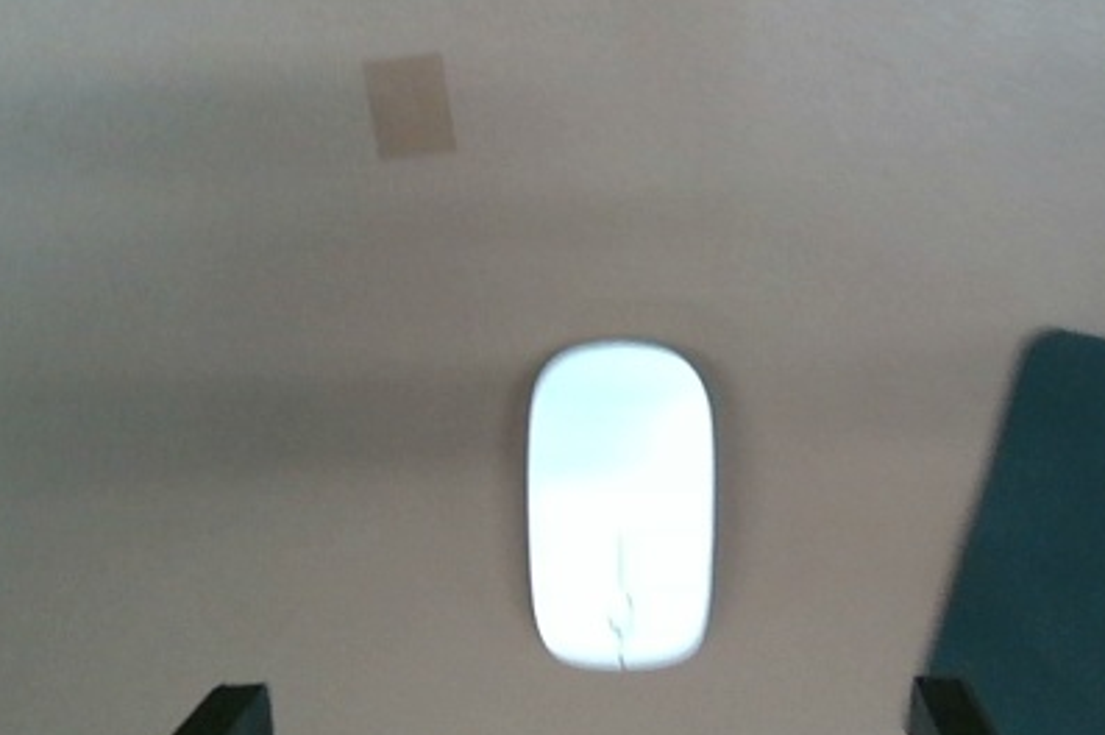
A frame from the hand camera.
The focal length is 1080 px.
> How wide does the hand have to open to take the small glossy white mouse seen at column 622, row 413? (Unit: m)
0.059 m
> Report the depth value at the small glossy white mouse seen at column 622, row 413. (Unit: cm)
34.3 cm
